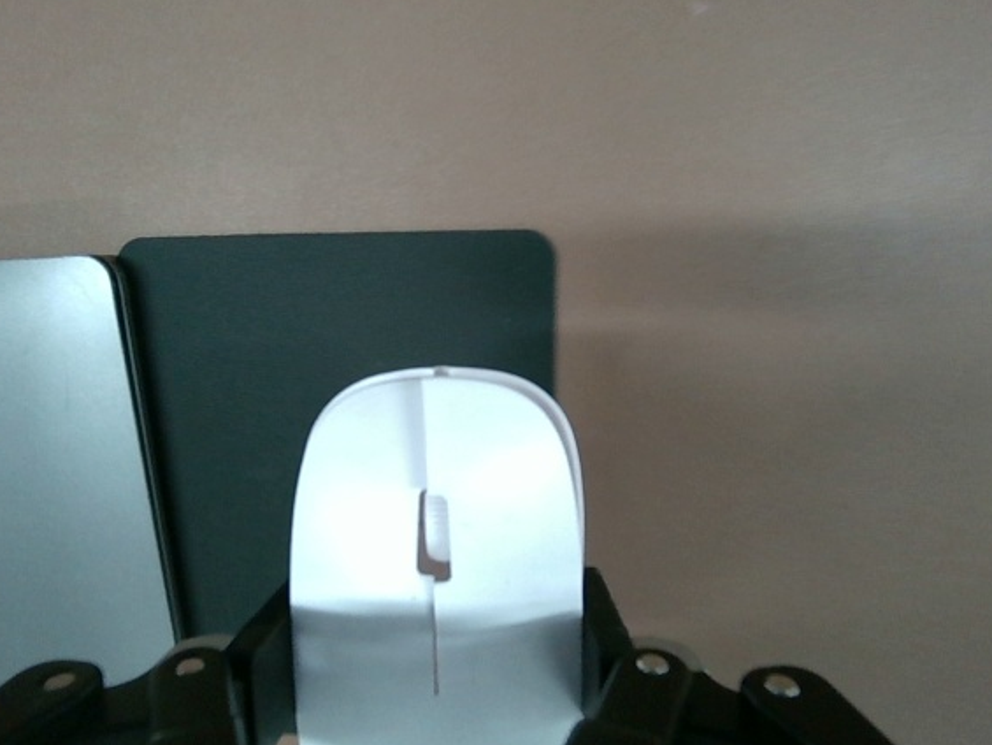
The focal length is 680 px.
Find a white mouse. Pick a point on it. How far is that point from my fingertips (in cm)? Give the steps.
Where the fingertips would meet: at (445, 621), depth: about 16.4 cm
White mouse: at (438, 519), depth: about 12.7 cm
Forward = object depth - fingertip depth = 12.7 - 16.4 = -3.7 cm
Right of the fingertips: about 0.1 cm
Down from the fingertips: about -3.3 cm
Straight-line distance = sqrt(forward^2 + right^2 + down^2) = sqrt((-3.7)^2 + 0.1^2 + (-3.3)^2) = 5.0 cm
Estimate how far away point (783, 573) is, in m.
0.270
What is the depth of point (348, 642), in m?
0.126
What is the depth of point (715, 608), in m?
0.273
